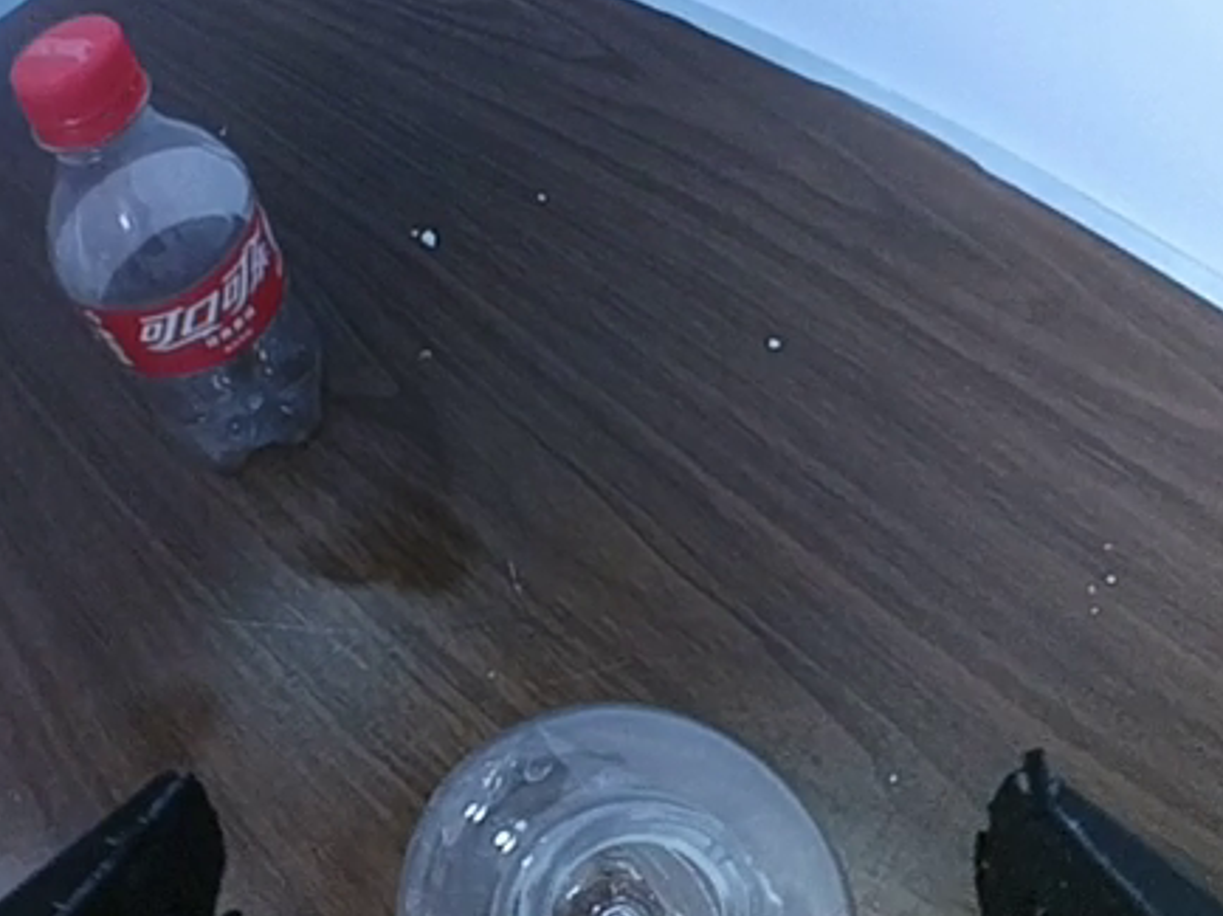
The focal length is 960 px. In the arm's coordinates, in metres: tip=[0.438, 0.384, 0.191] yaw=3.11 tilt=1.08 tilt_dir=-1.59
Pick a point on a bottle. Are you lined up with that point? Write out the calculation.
Bottle: at (164, 252)
Going straight down, the gripper lands at: (607, 858)
Error right in the image ≈ -0.113 m
Error up in the image ≈ 0.145 m
Image right, in the arm's axes = (cos(yaw), sin(yaw)) = (cos(3.11), sin(3.11)) = (-1.000, 0.032)
Image up, in the arm's axes = (-sin(yaw), cos(yaw)) = (-0.032, -1.000)
Move = error right × image right + error up × image up = -0.113 × (-1.000, 0.032) + 0.145 × (-0.032, -1.000) = (0.108, -0.149) m
New position = tip + move = (0.438, 0.384) + (0.108, -0.149) = (0.546, 0.235) m
Length of the move = √(0.108² + (-0.149)²) = 0.184 m
Lined up (within 0.02 m)? 0.184 ≥ 0.02, so no
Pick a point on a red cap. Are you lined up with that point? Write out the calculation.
Red cap: at (77, 77)
Going straight down, the gripper lands at: (607, 858)
Error right in the image ≈ -0.117 m
Error up in the image ≈ 0.149 m
Image right, in the arm's axes = (cos(yaw), sin(yaw)) = (cos(3.11), sin(3.11)) = (-1.000, 0.032)
Image up, in the arm's axes = (-sin(yaw), cos(yaw)) = (-0.032, -1.000)
Move = error right × image right + error up × image up = -0.117 × (-1.000, 0.032) + 0.149 × (-0.032, -1.000) = (0.112, -0.153) m
New position = tip + move = (0.438, 0.384) + (0.112, -0.153) = (0.550, 0.231) m
Length of the move = √(0.112² + (-0.153)²) = 0.190 m
Lined up (within 0.02 m)? 0.190 ≥ 0.02, so no
